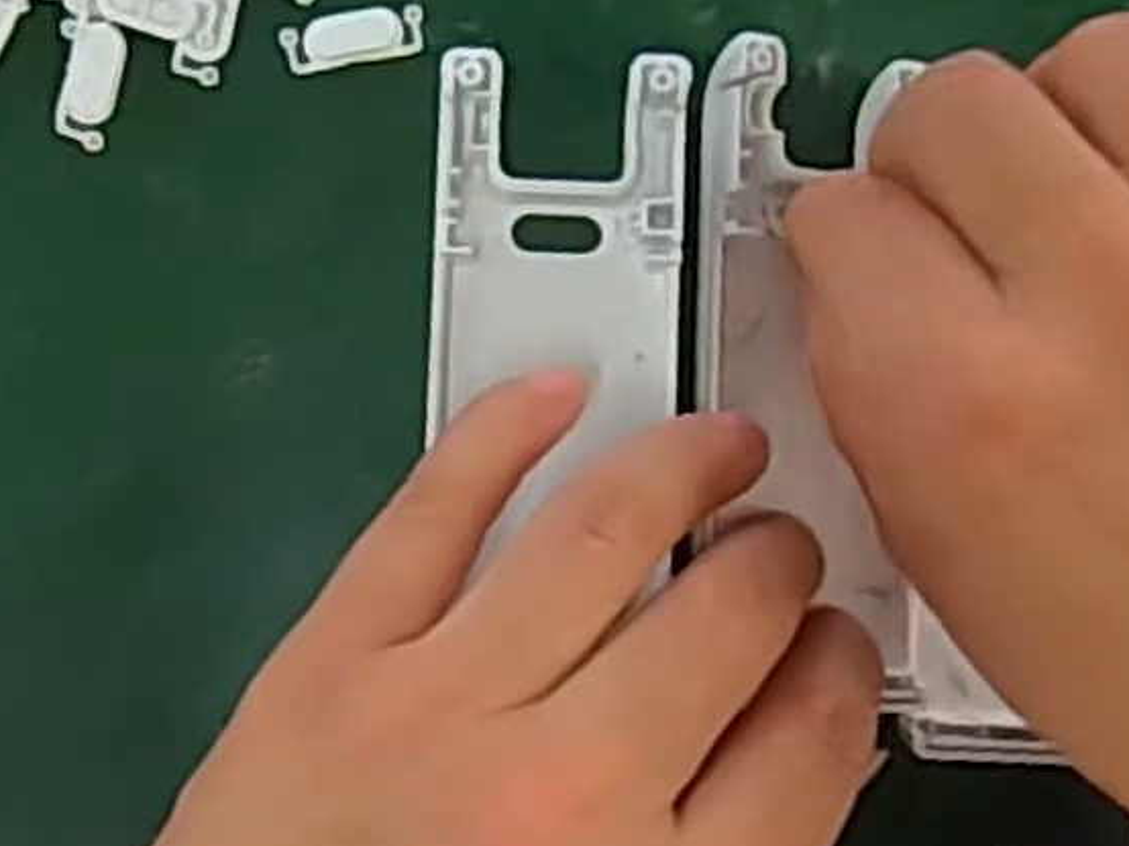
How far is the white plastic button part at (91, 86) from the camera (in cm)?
25.6
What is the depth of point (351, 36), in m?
0.259
